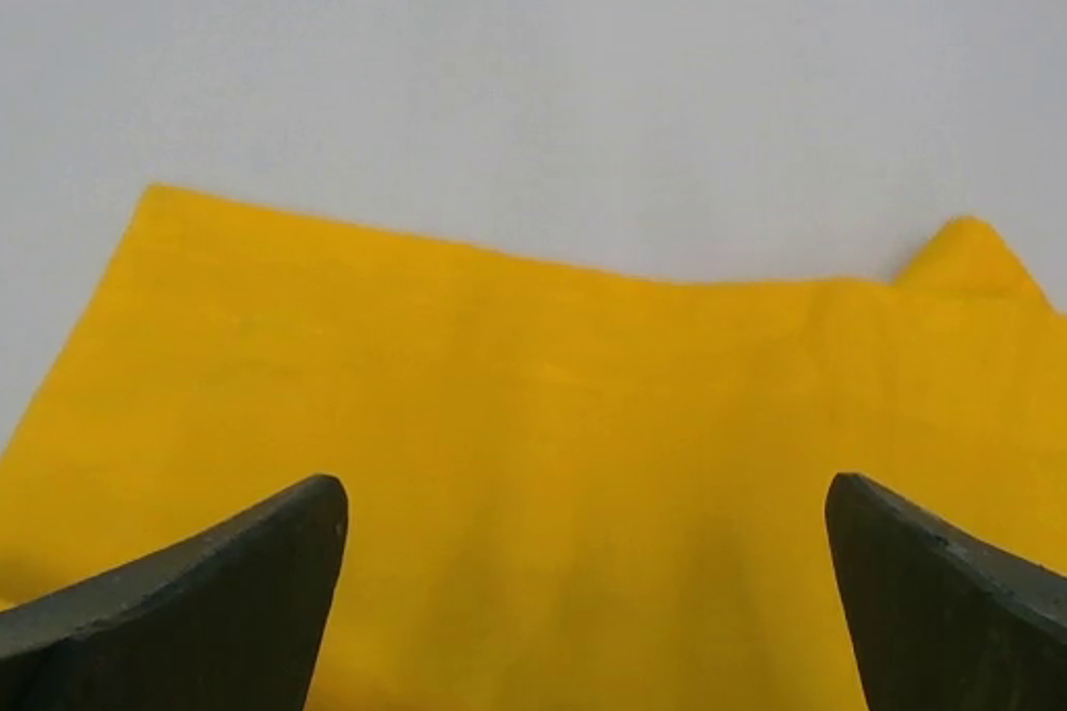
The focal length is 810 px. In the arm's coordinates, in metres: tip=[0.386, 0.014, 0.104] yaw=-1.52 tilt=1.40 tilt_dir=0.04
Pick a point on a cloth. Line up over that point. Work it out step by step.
Cloth: pixel (589, 658)
Where the gripper would land: (579, 610)
Gap right in the picture ≈ 0.003 m
Gap up in the picture ≈ -0.012 m
Picture right, in the arm's axes = (cos(yaw), sin(yaw)) = (cos(-1.52), sin(-1.52)) = (0.051, -0.999)
Picture up, in the arm's axes = (-sin(yaw), cos(yaw)) = (0.999, 0.051)
Move = gap right × picture right + gap up × picture up = 0.003 × (0.051, -0.999) + (-0.012) × (0.999, 0.051) = (-0.012, -0.004) m
New position = tip + move = (0.386, 0.014) + (-0.012, -0.004) = (0.374, 0.010) m
Distance to move = √((-0.012)² + (-0.004)²) = 0.013 m
Lined up to begin with (within 0.02 m)? 0.013 < 0.02, so yes
